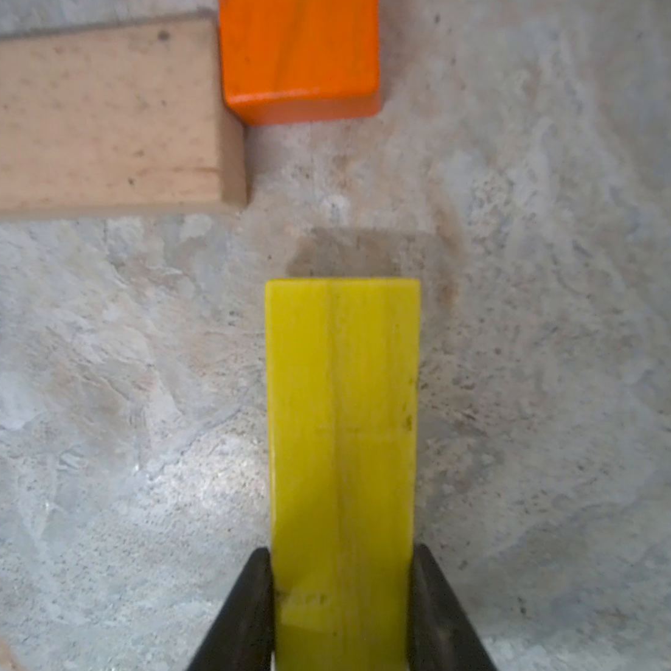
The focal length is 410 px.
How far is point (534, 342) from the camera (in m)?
0.092
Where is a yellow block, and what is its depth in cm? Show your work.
Location: (317, 434)
Edges: (270, 476), (414, 476)
Apparent size = 414 - 270 = 144 px
True size: about 2.9 cm
Distance from the camera = focal length * true size / apparent size = 410 * 2.9 / 144 = 8.3 cm
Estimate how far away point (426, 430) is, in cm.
9.7
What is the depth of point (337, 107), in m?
0.081
